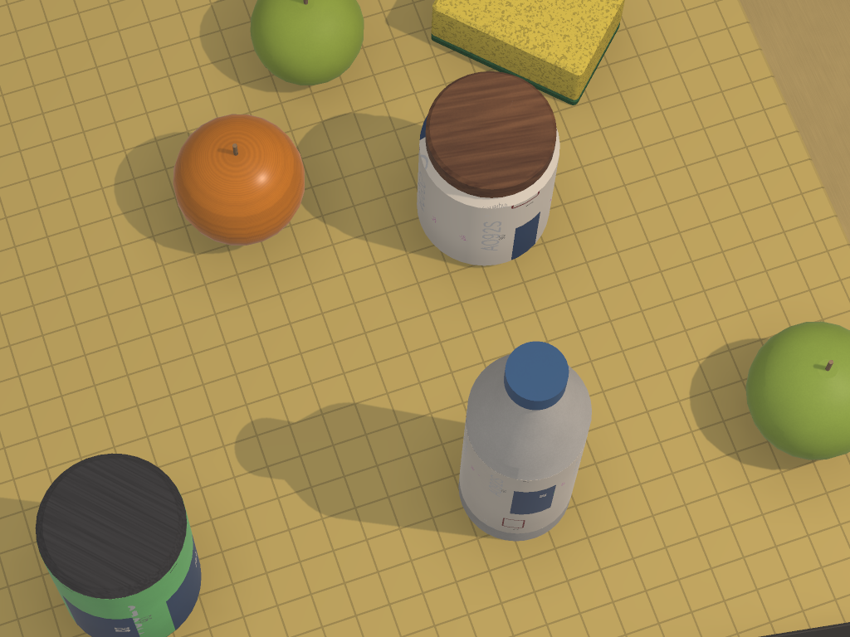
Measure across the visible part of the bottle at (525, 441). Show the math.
Actual size ≈ 5.9 cm
Opposite edges: (465, 426), (581, 455)
Size in the image = sqrt((581 - 465)^2 + (455 - 426)^2) = 120 px
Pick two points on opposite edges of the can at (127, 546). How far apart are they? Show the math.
Actual size ≈ 7.1 cm
Opposite edges: (47, 568), (190, 530)
Size in the image = sqrt((190 - 47)^2 + (568 - 530)^2) = 148 px
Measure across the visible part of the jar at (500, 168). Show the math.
Actual size ≈ 7.3 cm
Opposite edges: (418, 164), (556, 171)
Size in the image = sqrt((556 - 418)^2 + (171 - 164)^2) = 138 px
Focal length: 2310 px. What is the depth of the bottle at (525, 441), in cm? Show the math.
Distance = focal length * actual size / size in the image = 2310 * 5.9 / 120 = 113.6 cm
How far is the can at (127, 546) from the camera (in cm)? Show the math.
Distance = focal length * actual size / size in the image = 2310 * 7.1 / 148 = 110.8 cm
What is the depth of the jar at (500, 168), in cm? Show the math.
Distance = focal length * actual size / size in the image = 2310 * 7.3 / 138 = 122.2 cm
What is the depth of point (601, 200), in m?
1.316
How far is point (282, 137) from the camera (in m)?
1.266
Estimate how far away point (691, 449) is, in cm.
126.3
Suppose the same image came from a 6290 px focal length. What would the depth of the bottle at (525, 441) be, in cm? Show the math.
Distance = focal length * actual size / size in the image = 6290 * 5.9 / 120 = 309.3 cm
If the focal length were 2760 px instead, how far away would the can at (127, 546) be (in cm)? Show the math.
Distance = focal length * actual size / size in the image = 2760 * 7.1 / 148 = 132.4 cm
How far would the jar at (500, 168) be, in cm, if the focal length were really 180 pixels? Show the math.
Distance = focal length * actual size / size in the image = 180 * 7.3 / 138 = 9.5 cm
